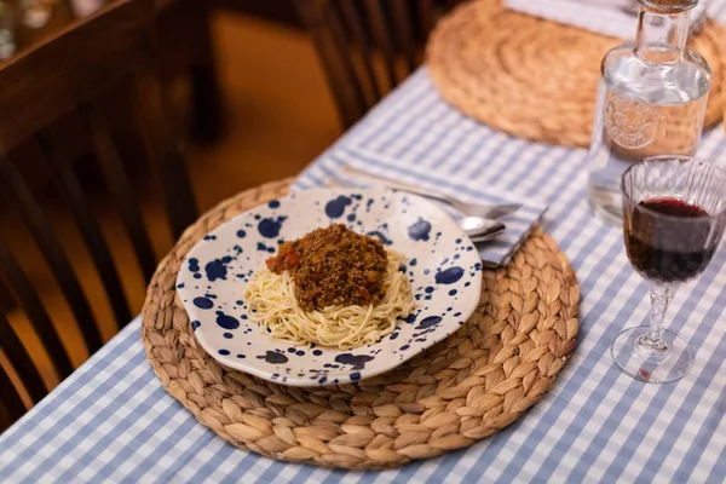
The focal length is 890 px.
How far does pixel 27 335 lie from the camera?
211cm

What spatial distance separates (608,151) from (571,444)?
44cm

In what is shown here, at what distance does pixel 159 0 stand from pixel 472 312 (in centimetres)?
172

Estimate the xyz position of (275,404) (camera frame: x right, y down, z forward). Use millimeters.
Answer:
(-89, 166, 910)

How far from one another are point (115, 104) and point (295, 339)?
1.66m

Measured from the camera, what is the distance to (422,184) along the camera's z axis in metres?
1.21

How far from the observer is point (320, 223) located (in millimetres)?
1129

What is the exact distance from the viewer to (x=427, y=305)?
100 centimetres

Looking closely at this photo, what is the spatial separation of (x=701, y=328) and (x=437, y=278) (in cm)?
30

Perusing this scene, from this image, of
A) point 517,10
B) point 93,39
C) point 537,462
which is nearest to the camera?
point 537,462

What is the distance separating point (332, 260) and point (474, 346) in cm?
18

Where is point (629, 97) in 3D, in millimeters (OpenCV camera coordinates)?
(329, -179, 1104)

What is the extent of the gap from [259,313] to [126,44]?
1.71 feet

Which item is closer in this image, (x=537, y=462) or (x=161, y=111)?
(x=537, y=462)

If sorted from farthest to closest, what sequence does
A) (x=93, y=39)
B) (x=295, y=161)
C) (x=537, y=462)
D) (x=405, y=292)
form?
(x=295, y=161) → (x=93, y=39) → (x=405, y=292) → (x=537, y=462)

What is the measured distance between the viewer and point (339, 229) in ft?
3.36

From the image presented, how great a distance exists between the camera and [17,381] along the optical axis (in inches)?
44.8

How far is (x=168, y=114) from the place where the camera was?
4.58 feet

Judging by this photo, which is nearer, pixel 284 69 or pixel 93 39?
pixel 93 39

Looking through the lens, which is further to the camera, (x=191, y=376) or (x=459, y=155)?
(x=459, y=155)

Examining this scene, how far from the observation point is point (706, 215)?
2.82 ft

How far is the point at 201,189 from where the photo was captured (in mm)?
2648

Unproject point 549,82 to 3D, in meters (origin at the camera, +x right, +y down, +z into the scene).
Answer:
(0.29, -0.25, 1.39)
